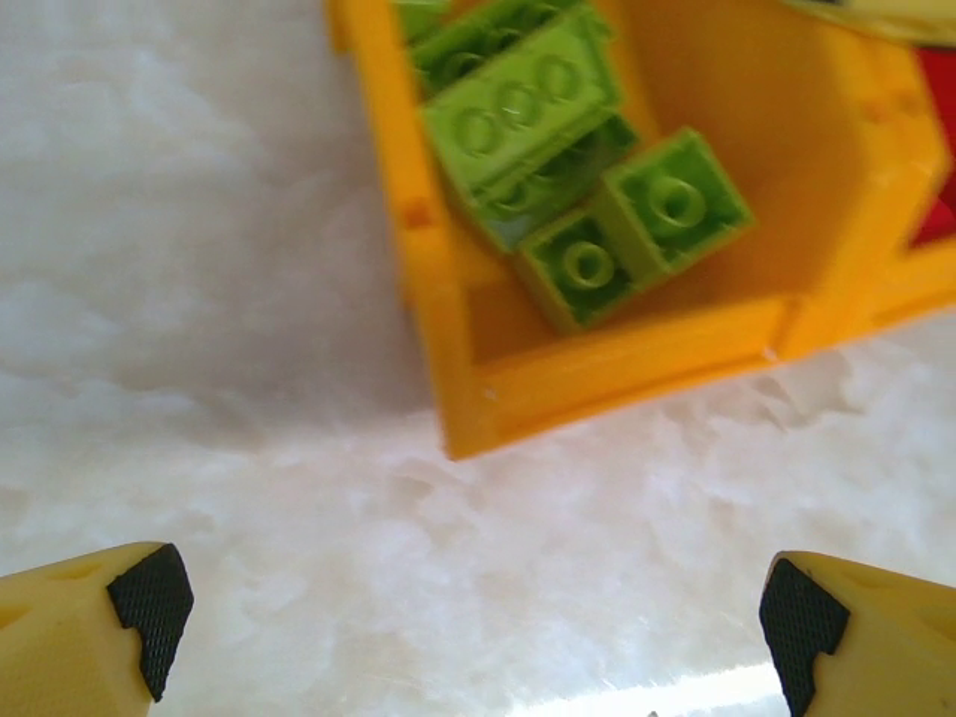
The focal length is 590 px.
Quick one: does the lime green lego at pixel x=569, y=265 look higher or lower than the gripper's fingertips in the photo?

higher

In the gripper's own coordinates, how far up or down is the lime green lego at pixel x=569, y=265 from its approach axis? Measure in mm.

20 up

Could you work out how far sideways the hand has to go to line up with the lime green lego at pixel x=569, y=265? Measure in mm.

30 right

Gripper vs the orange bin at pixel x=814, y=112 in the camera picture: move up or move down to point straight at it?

up

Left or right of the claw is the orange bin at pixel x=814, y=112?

right

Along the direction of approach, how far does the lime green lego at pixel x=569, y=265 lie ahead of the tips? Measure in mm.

106

